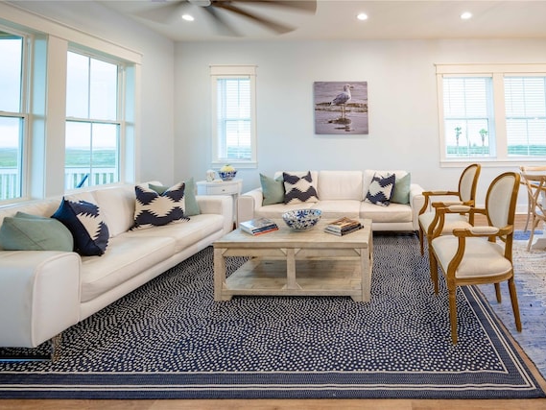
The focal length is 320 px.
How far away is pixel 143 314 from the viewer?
2.25 meters

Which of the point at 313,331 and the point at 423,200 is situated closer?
the point at 313,331

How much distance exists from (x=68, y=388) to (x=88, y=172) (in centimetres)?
297

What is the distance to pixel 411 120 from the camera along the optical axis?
5259mm

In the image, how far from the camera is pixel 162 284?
2794 millimetres

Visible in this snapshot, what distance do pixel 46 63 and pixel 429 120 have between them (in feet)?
17.2

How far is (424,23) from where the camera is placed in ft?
15.0

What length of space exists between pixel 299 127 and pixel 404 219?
91.4 inches

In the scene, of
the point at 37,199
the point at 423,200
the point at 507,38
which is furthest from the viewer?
the point at 507,38

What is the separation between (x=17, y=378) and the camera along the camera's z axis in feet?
5.19

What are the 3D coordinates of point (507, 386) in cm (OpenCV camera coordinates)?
(106, 82, 144)

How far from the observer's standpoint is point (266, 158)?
5.42 metres

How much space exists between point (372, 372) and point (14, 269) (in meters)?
1.83

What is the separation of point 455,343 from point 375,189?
2.80m

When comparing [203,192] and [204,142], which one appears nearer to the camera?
[203,192]

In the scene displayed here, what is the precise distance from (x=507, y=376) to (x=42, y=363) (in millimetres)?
2335

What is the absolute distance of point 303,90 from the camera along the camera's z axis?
17.5 ft

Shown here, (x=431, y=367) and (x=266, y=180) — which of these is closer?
(x=431, y=367)

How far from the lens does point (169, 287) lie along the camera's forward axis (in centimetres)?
273

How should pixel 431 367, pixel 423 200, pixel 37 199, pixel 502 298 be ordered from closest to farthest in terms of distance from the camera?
pixel 431 367 → pixel 502 298 → pixel 37 199 → pixel 423 200

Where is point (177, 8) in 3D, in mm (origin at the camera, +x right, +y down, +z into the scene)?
(-895, -1838, 2992)

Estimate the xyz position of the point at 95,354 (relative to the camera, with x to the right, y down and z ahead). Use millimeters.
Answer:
(-981, 827, 1773)

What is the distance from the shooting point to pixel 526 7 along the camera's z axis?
409 centimetres
